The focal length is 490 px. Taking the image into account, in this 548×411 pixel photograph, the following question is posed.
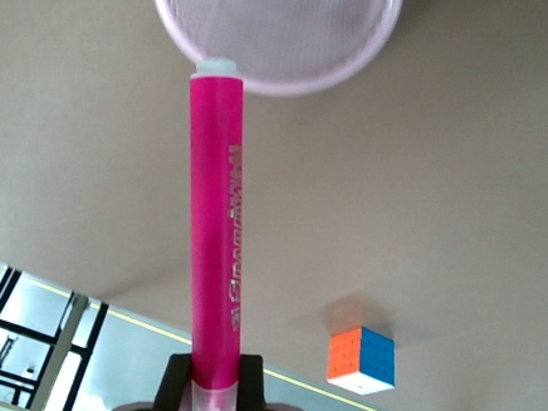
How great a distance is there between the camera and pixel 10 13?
29.3 centimetres

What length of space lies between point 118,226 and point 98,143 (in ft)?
0.42

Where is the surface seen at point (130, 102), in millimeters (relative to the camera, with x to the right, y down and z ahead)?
(-104, -75, 346)

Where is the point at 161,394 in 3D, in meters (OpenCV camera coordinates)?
(-0.031, 0.052, 0.133)

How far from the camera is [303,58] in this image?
0.698 ft

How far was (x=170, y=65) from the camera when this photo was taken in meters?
0.32

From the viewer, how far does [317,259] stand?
501mm

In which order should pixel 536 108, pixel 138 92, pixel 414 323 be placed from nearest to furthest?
pixel 536 108, pixel 138 92, pixel 414 323

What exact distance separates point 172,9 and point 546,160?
11.21 inches

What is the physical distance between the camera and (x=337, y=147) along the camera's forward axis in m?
0.36

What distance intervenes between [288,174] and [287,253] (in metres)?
0.13

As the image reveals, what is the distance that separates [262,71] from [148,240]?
345 mm

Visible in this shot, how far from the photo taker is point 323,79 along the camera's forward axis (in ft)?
0.67

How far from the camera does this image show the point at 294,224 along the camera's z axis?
1.486 ft

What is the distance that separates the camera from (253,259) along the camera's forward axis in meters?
0.52

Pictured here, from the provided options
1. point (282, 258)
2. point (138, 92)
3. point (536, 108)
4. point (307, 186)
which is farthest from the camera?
point (282, 258)

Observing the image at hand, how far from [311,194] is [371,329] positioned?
0.943 feet

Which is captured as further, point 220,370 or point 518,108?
point 518,108

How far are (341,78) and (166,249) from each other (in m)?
0.36

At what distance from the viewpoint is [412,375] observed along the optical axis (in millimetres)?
754

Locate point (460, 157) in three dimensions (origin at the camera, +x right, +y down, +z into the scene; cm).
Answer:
(13.3, -3.4, 35.5)

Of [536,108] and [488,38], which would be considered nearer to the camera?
[488,38]

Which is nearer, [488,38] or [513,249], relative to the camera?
[488,38]
